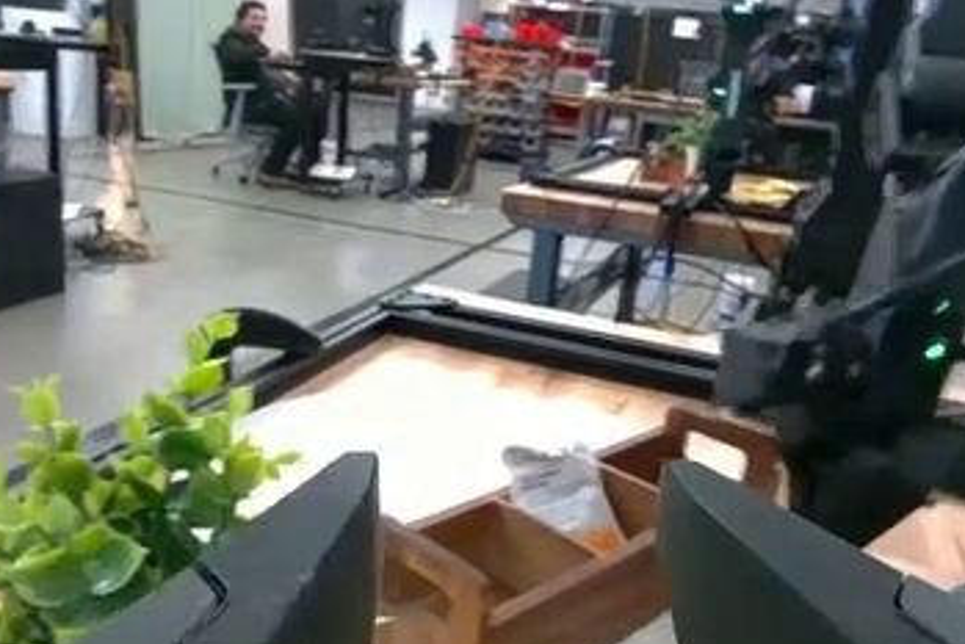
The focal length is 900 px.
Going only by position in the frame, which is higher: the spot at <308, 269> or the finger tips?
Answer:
The spot at <308, 269>.
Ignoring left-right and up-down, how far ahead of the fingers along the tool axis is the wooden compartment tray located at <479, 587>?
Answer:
7.7 in.
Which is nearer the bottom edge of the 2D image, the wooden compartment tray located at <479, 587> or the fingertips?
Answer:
The wooden compartment tray located at <479, 587>.
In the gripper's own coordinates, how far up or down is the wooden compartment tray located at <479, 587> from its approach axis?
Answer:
Down: 5.9 in.
